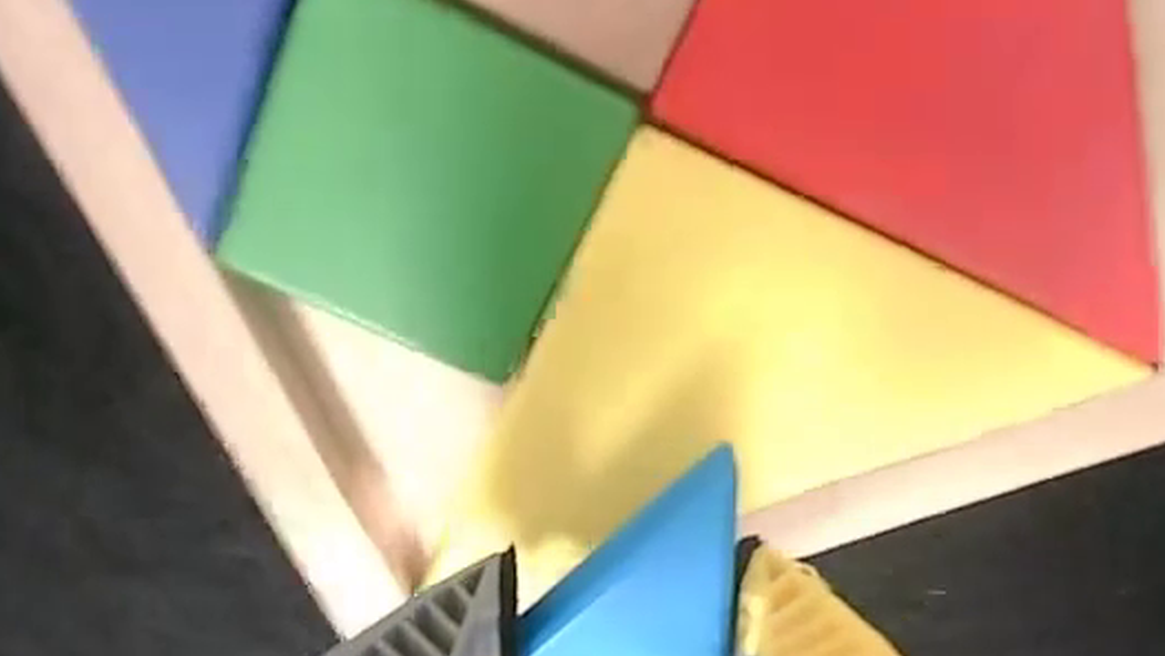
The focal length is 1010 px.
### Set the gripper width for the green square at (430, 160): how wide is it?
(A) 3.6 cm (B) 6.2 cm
A

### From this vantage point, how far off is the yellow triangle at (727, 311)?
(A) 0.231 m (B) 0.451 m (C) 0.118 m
C

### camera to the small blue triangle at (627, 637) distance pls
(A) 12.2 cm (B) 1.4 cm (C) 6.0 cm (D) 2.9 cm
A

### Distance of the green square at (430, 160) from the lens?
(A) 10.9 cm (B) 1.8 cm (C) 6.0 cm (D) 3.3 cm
A

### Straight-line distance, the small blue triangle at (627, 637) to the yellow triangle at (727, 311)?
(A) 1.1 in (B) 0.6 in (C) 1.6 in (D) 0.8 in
C

